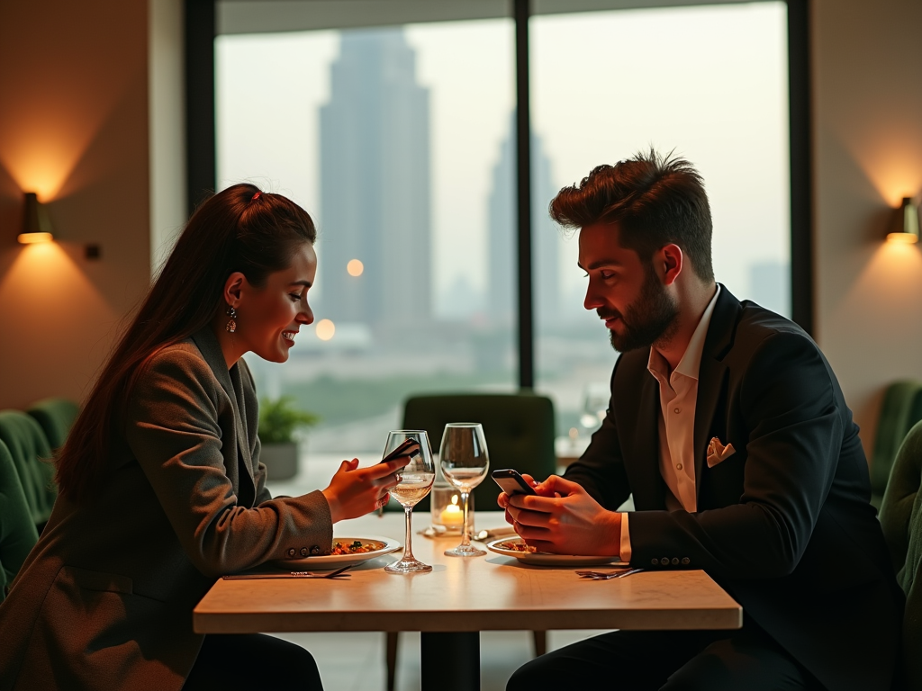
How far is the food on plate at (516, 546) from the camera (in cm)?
171.2
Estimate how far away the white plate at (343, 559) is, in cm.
157.5
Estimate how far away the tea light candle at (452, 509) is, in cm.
197.9
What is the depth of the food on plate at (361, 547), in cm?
171.9
